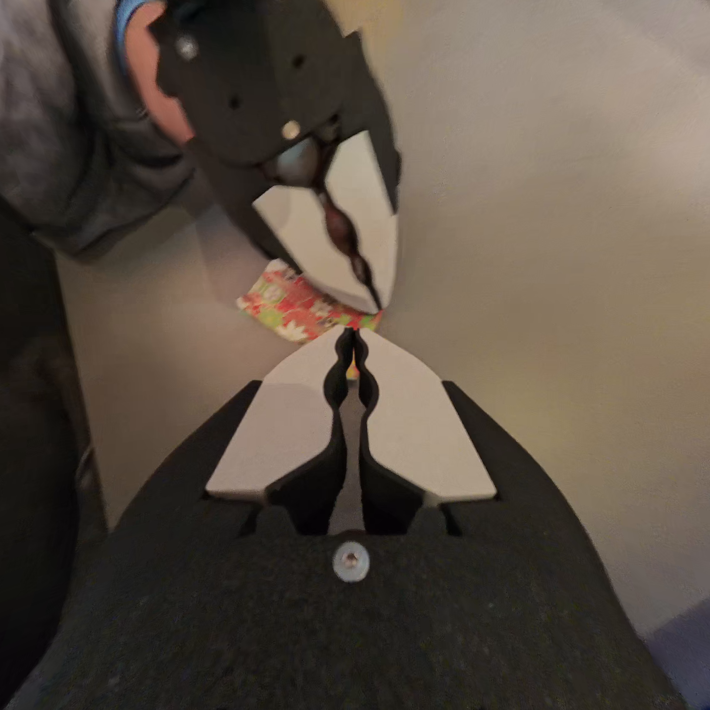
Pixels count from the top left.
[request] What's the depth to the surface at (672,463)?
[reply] 15.4cm.
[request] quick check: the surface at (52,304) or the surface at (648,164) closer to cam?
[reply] The surface at (648,164).
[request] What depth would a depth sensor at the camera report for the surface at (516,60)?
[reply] 23.9cm.
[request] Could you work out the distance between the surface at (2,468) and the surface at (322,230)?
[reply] 22.4cm.
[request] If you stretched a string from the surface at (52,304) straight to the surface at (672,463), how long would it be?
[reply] 42.7cm.
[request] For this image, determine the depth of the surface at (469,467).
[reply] 6.9cm.
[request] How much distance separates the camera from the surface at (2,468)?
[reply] 16.9cm.
